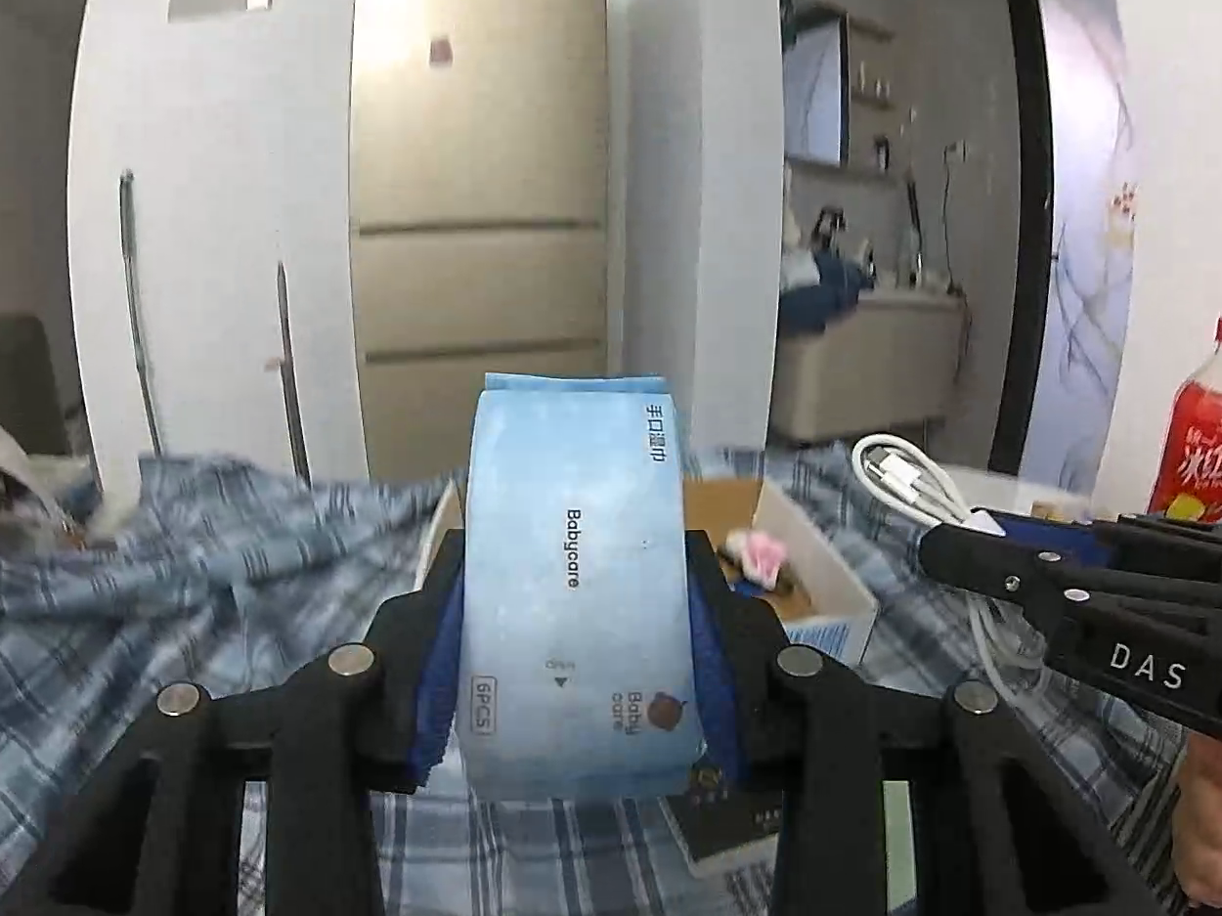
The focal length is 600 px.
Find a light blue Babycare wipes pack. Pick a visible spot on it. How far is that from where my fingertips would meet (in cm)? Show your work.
Where the fingertips would meet: pixel (578, 547), depth ≈ 13.1 cm
Light blue Babycare wipes pack: pixel (579, 561), depth ≈ 10.7 cm
Ahead = object depth - fingertip depth = 10.7 - 13.1 = -2.4 cm
Right of the fingertips ≈ 0.0 cm
Down from the fingertips ≈ -0.4 cm
Distance = sqrt(ahead^2 + right^2 + down^2) = sqrt((-2.4)^2 + 0.0^2 + (-0.4)^2) = 2.4 cm
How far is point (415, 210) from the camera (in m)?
1.086
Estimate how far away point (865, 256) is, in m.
2.008
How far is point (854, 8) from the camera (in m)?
1.775
